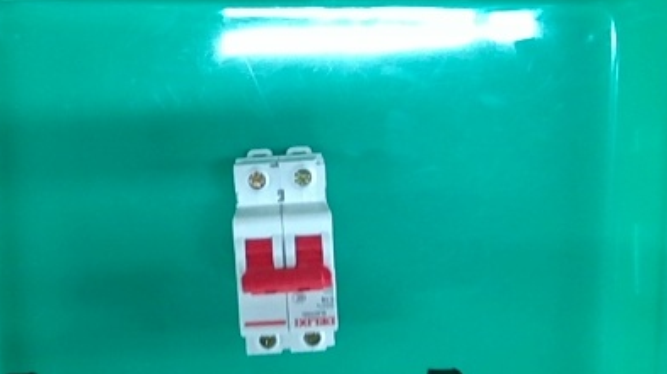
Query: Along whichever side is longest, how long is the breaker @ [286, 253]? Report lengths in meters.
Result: 0.08 meters
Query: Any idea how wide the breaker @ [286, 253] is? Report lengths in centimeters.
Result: 4 centimeters
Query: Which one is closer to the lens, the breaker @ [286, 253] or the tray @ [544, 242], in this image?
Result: the breaker
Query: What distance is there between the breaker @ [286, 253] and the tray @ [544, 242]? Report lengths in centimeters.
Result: 14 centimeters
